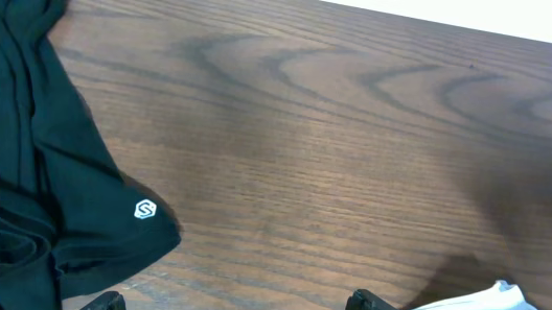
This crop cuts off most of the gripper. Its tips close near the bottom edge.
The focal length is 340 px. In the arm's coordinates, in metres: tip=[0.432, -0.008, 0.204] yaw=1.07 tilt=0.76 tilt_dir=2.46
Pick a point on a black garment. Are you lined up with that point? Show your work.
Black garment: pixel (29, 231)
Spot straight below the gripper: (196, 295)
Gap right in the image ~ -0.129 m
Gap up in the image ~ 0.046 m
Image right, in the arm's axes = (cos(yaw), sin(yaw)) = (cos(1.07), sin(1.07)) = (0.480, 0.877)
Image up, in the arm's axes = (-sin(yaw), cos(yaw)) = (-0.877, 0.480)
Move = gap right * image right + gap up * image up = -0.129 * (0.480, 0.877) + 0.046 * (-0.877, 0.480) = (-0.102, -0.091) m
New position = tip + move = (0.432, -0.008) + (-0.102, -0.091) = (0.330, -0.099) m
Distance to move = sqrt((-0.102)**2 + (-0.091)**2) = 0.137 m
Lined up (within 0.02 m)? 0.137 >= 0.02, so no
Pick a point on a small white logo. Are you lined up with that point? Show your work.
Small white logo: pixel (145, 208)
Spot straight below the gripper: (196, 295)
Gap right in the image ~ -0.046 m
Gap up in the image ~ 0.072 m
Image right, in the arm's axes = (cos(yaw), sin(yaw)) = (cos(1.07), sin(1.07)) = (0.480, 0.877)
Image up, in the arm's axes = (-sin(yaw), cos(yaw)) = (-0.877, 0.480)
Move = gap right * image right + gap up * image up = -0.046 * (0.480, 0.877) + 0.072 * (-0.877, 0.480) = (-0.085, -0.006) m
New position = tip + move = (0.432, -0.008) + (-0.085, -0.006) = (0.347, -0.014) m
Distance to move = sqrt((-0.085)**2 + (-0.006)**2) = 0.085 m
Lined up (within 0.02 m)? 0.085 >= 0.02, so no
